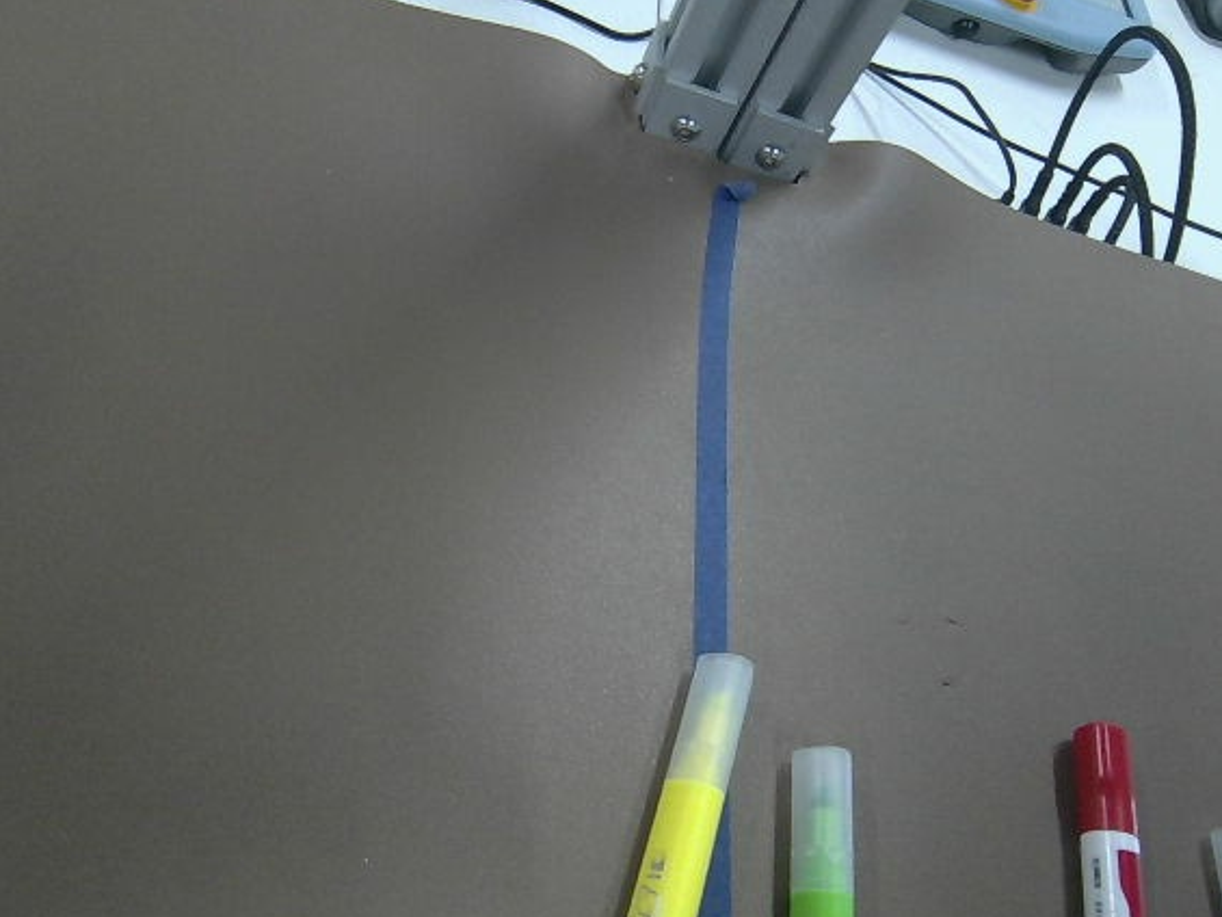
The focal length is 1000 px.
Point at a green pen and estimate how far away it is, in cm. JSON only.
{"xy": [820, 816], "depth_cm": 25.0}
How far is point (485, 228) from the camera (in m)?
0.314
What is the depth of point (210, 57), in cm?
31.0
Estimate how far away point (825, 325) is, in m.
0.345
